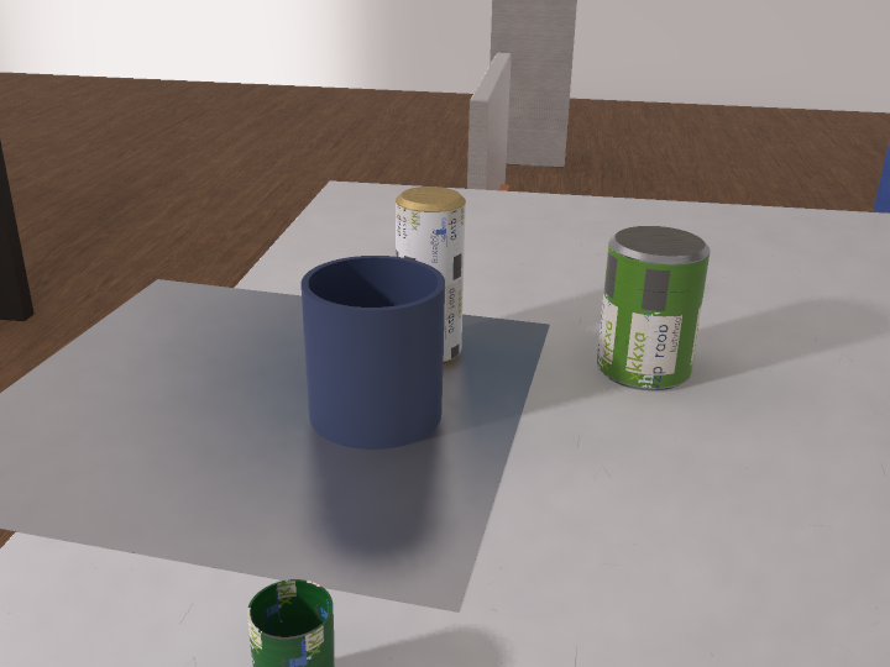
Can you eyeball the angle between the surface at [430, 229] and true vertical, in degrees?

0

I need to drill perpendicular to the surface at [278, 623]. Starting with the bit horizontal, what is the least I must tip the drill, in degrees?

1

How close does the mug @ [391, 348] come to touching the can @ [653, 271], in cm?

13.5

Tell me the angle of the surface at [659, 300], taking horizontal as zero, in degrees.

90

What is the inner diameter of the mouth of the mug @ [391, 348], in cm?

8.7

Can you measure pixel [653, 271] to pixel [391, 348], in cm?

20.3

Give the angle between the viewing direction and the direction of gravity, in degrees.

64

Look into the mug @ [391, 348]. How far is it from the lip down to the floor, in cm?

9.5

